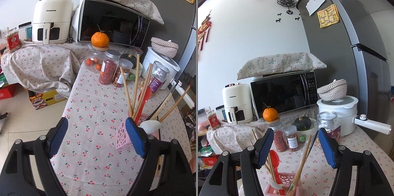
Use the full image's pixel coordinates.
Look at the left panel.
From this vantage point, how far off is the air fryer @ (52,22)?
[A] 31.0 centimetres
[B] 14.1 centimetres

[A] 31.0 centimetres

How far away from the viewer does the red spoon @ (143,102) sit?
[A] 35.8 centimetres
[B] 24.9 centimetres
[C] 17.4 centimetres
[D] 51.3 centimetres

[C] 17.4 centimetres

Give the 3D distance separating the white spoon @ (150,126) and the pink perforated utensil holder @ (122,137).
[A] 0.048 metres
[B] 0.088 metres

[B] 0.088 metres

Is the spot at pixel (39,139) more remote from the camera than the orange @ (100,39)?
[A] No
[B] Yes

[A] No

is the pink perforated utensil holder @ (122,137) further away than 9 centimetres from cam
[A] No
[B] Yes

[B] Yes

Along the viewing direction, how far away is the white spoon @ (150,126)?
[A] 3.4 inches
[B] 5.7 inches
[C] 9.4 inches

[B] 5.7 inches

